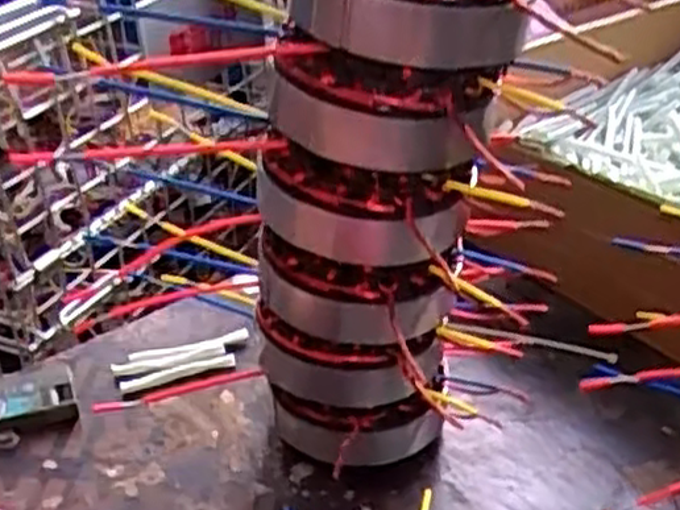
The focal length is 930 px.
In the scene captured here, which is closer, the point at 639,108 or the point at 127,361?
the point at 127,361

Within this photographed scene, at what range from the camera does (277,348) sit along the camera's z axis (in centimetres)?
40.7

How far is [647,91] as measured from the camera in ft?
2.31

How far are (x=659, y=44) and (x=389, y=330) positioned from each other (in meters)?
0.49

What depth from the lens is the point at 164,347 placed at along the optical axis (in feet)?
1.67

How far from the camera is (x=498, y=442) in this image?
45.1cm

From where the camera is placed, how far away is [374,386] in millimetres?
401

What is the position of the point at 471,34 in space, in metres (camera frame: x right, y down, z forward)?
(0.044, -0.073, 0.321)

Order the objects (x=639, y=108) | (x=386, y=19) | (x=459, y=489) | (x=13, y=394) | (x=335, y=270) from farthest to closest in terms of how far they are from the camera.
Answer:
1. (x=639, y=108)
2. (x=13, y=394)
3. (x=459, y=489)
4. (x=335, y=270)
5. (x=386, y=19)

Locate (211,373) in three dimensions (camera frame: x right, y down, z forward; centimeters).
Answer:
(-6.9, 6.4, 49.8)

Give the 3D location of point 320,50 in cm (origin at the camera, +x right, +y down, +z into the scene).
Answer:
(-0.6, -6.9, 32.8)

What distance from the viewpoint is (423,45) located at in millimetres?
329

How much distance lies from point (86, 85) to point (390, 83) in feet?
2.60

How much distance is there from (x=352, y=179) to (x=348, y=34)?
51 mm

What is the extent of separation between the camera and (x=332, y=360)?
0.40 m

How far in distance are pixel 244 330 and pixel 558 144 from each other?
279 millimetres

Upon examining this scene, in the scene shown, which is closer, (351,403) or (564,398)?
(351,403)

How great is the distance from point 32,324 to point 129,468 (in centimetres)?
62.0

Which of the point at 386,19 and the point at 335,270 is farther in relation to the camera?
the point at 335,270

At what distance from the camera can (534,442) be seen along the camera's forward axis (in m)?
0.45

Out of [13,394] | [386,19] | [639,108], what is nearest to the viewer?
[386,19]

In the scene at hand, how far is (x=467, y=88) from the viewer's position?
339mm

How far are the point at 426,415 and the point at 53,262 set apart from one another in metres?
0.70
